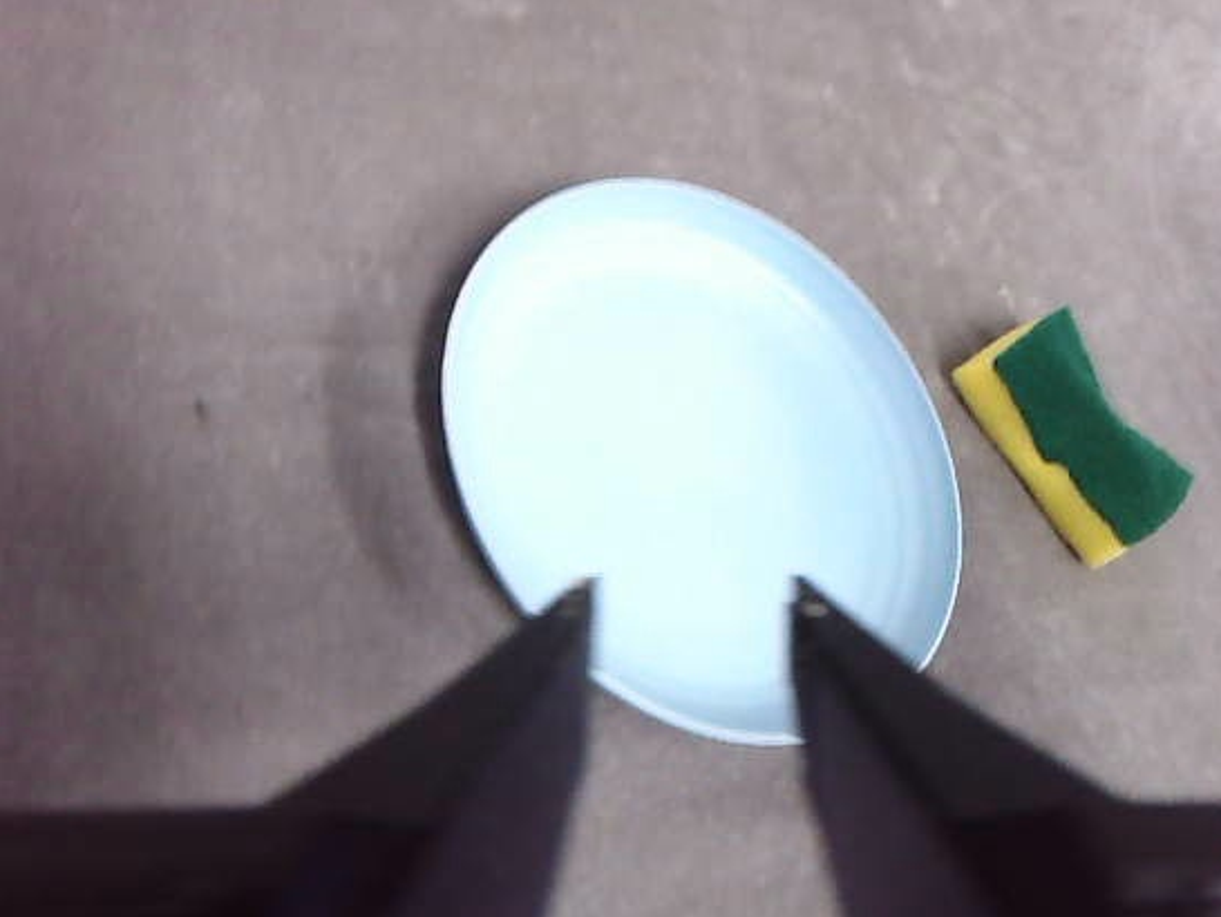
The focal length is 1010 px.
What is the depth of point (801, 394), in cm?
39.5
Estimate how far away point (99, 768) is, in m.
0.233
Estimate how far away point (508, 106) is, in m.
0.392
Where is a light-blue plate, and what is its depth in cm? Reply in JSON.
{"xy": [687, 417], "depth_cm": 36.2}
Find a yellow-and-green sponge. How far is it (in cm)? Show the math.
Pixel: (1105, 484)
Edge pixels: (1002, 338), (1147, 534)
Span in the image = √((1147 − 1002)² + (534 − 338)²) = 244 px
True span ≈ 10.3 cm
Depth = focal length × true span ÷ span in the image = 1010 × 10.3 ÷ 244 = 42.6 cm
